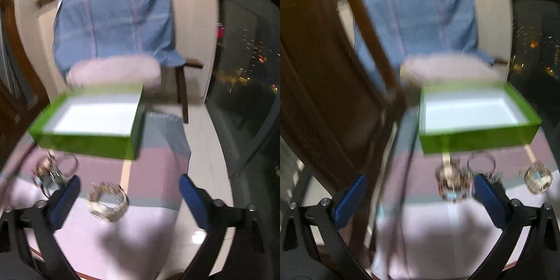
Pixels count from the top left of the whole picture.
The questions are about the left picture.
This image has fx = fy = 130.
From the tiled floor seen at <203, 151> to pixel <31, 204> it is 89.1 cm.
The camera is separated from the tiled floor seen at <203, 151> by 79.5 cm.
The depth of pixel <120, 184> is 22.6 cm.
